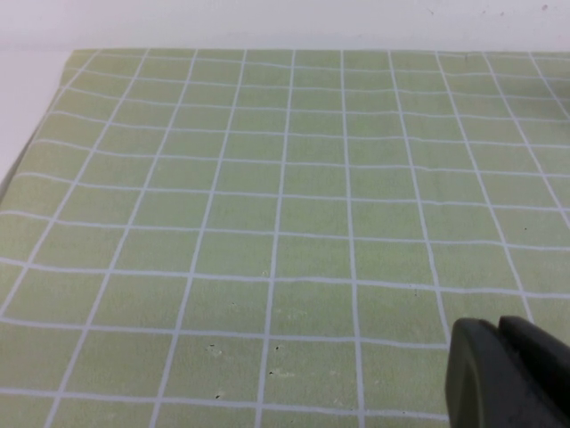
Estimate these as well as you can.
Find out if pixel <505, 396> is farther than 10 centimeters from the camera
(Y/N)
N
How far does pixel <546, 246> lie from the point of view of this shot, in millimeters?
342
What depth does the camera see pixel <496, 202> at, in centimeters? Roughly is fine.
37
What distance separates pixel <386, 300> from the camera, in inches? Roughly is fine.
12
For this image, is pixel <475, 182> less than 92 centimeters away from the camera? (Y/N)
Y
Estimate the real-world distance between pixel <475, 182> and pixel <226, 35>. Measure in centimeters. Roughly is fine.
30
